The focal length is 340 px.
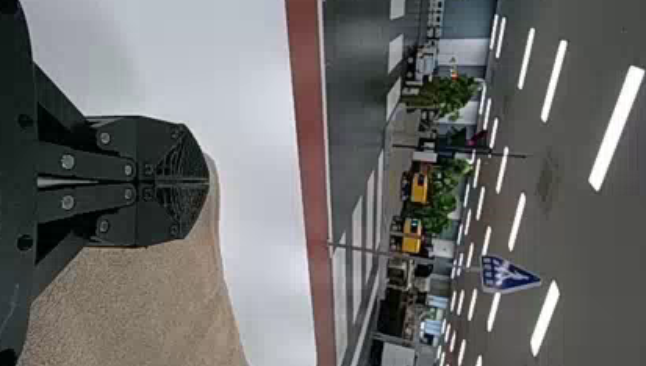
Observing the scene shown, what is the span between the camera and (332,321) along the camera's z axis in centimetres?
443.7

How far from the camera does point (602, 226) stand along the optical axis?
349.5 cm

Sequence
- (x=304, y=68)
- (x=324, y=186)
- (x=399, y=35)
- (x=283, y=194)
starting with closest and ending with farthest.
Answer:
(x=283, y=194), (x=304, y=68), (x=324, y=186), (x=399, y=35)

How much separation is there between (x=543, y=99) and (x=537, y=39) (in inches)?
65.00

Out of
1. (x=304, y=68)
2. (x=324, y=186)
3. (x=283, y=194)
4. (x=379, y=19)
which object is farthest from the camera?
(x=379, y=19)

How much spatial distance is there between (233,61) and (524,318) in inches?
264.56

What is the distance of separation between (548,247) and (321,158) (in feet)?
12.711

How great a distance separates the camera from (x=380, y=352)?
8456mm

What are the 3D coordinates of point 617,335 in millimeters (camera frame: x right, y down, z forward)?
(2677, 1391, 3081)

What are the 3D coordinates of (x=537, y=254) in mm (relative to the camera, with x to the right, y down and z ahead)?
(3411, 1136, 5374)

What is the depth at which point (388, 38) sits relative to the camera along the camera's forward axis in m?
6.106

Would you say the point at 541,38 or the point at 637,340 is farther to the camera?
the point at 541,38

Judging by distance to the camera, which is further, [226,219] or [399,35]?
[399,35]

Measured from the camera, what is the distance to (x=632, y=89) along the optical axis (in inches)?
125.72

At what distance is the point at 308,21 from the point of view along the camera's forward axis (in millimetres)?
2720

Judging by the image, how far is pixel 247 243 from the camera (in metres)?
0.430

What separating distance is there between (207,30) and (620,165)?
13.933 ft

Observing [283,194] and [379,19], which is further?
[379,19]

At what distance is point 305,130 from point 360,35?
6.573ft

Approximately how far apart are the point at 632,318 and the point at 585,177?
1.735 metres

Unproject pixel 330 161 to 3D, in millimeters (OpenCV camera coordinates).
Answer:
(83, -226, 3650)

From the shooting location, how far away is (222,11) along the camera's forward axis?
328mm

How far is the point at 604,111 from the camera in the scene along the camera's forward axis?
3739mm
